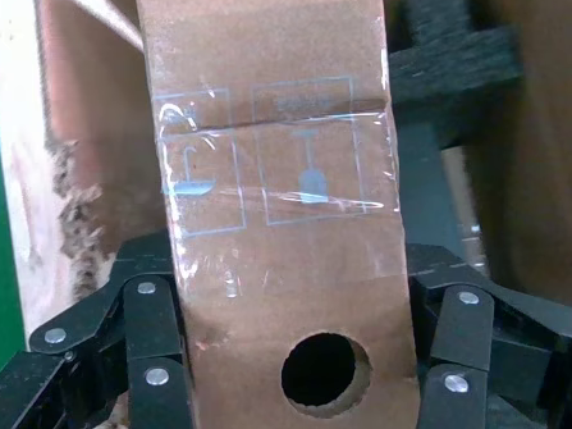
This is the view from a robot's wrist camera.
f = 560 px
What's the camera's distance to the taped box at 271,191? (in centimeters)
Approx. 12.6 centimeters
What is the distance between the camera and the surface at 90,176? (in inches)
Approx. 11.8 inches
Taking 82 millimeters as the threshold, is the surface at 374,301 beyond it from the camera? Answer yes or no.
Yes
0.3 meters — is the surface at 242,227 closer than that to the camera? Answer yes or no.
Yes
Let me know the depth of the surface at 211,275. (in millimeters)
Approx. 125 millimeters
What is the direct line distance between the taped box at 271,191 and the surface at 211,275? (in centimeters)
Approx. 2.3 centimeters
